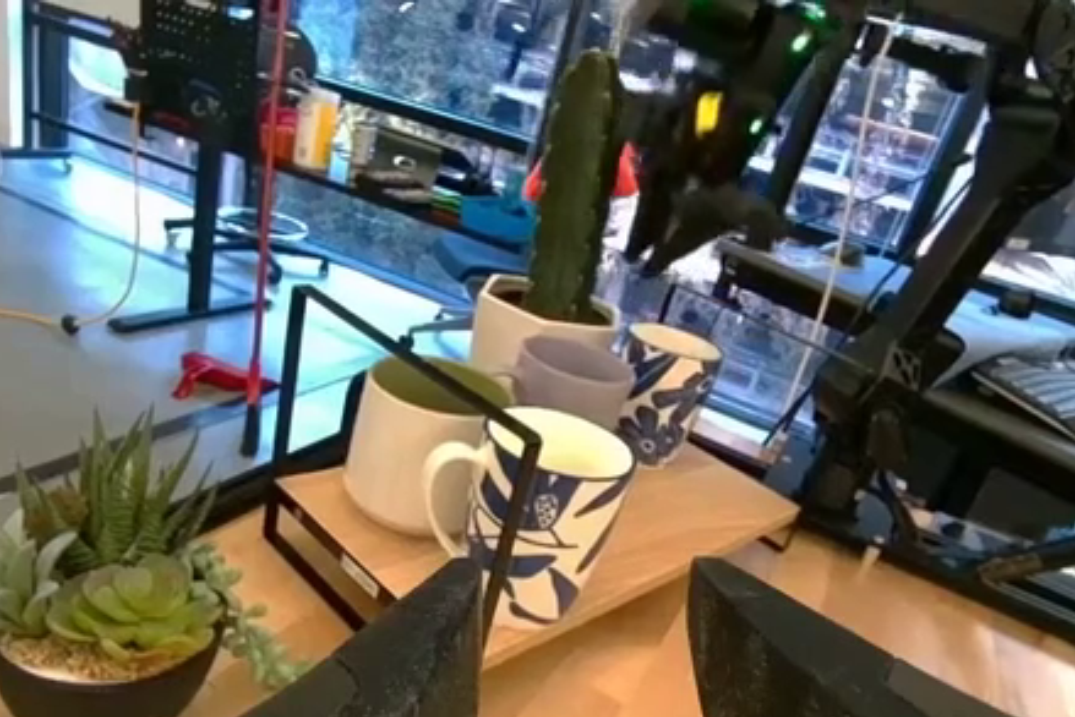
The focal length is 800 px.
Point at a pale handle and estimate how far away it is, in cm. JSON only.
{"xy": [456, 451], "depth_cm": 41.2}
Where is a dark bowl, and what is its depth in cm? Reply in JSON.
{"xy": [101, 713], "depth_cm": 33.1}
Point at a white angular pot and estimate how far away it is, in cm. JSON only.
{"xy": [493, 331], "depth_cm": 70.1}
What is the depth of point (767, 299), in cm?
140.8
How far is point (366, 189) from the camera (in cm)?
222.2
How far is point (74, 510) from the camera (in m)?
0.355
